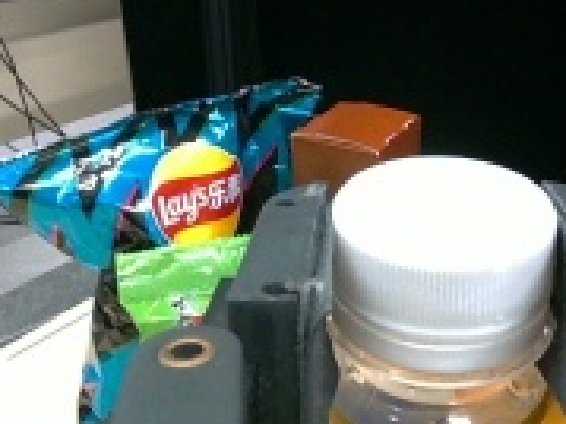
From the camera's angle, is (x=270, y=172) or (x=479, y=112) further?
(x=479, y=112)

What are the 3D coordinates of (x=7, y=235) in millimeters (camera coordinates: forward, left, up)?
(1980, 733, -62)

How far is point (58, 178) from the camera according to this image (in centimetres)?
33.3

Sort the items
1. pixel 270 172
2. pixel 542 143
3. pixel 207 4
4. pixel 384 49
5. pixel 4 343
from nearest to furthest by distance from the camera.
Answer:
pixel 270 172 < pixel 542 143 < pixel 384 49 < pixel 207 4 < pixel 4 343

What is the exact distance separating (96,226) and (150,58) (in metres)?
1.15

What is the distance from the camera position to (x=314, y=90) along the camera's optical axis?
372 millimetres

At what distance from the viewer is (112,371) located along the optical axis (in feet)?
1.21

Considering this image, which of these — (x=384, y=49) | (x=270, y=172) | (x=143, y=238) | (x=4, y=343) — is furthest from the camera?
(x=4, y=343)

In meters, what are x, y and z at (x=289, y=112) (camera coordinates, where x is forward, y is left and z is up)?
(0.372, -0.005, 0.054)

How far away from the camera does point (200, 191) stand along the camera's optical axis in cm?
34.9

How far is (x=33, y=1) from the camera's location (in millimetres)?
1610

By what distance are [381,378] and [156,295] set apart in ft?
0.79

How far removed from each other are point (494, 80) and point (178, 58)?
66.0cm

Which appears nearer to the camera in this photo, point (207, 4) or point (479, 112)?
point (479, 112)

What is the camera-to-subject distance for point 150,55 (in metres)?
1.42

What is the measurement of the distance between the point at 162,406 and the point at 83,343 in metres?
0.48

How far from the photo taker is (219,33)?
4.579ft

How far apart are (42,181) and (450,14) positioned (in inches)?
37.48

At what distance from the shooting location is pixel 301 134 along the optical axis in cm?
33.7

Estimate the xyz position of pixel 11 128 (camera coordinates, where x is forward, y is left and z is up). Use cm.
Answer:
(167.4, 61.7, 19.5)

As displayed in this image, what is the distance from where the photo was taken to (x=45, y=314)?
164.9cm

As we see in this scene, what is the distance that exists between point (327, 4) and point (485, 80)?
347 millimetres

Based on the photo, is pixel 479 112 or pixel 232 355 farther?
pixel 479 112
